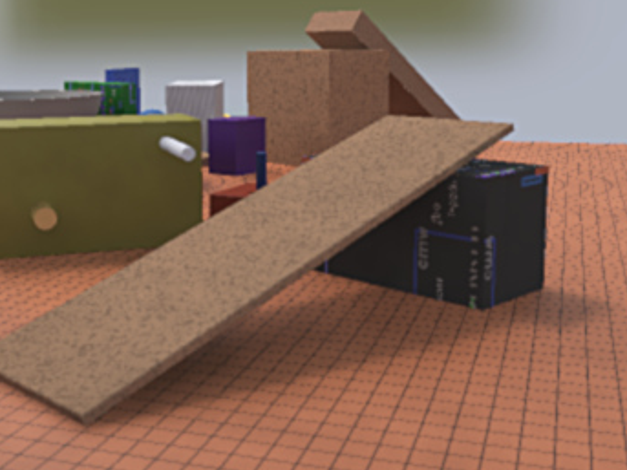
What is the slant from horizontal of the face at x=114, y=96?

About 90°

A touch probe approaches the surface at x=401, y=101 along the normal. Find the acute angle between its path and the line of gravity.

About 37°

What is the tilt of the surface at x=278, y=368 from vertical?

About 90°

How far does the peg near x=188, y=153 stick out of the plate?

About 5 cm

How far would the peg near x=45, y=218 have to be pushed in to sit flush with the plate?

About 2 cm

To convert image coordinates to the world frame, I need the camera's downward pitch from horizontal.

About 12°

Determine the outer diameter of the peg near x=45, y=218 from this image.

About 1 cm

